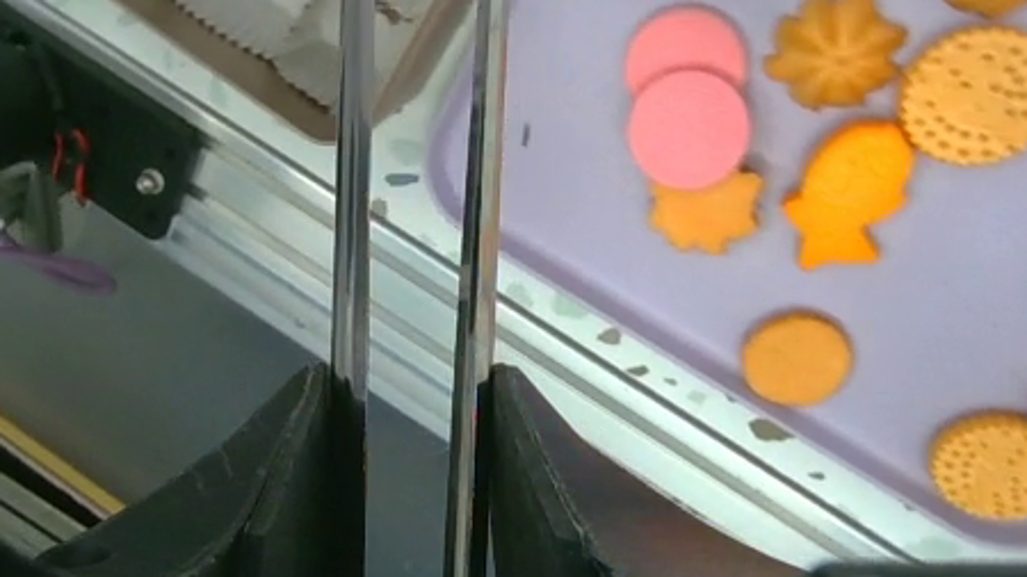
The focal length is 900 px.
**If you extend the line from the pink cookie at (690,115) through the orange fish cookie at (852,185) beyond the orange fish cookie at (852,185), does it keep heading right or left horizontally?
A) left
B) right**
B

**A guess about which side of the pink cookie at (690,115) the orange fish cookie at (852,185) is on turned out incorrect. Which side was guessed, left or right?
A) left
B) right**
A

